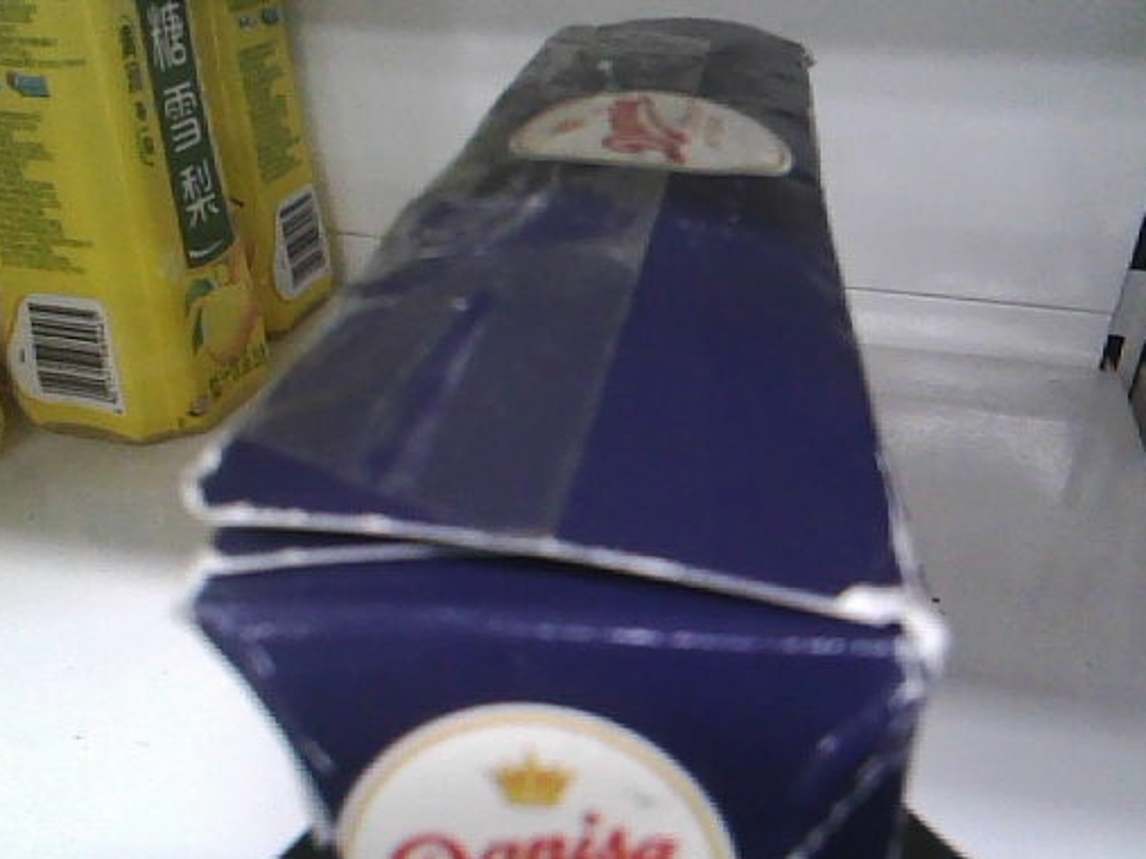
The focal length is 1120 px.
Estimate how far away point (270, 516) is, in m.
0.061
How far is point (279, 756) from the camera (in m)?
0.214
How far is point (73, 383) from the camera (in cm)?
29.9
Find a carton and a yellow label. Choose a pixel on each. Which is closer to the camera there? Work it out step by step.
Carton: pixel (563, 588), depth ≈ 6.0 cm
Yellow label: pixel (247, 55), depth ≈ 32.3 cm
Comparison: 6.0 < 32.3
Answer: carton
